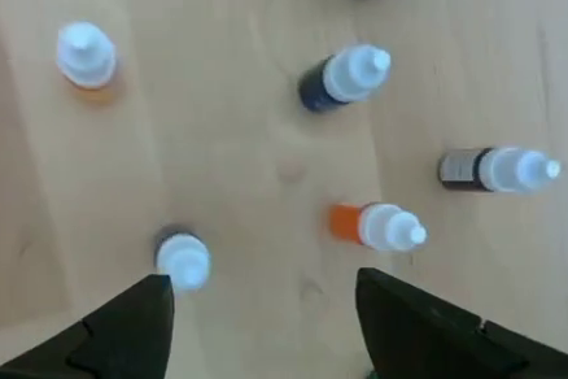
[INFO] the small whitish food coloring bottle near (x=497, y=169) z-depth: 17 centimetres
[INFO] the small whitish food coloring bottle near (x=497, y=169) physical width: 2 centimetres
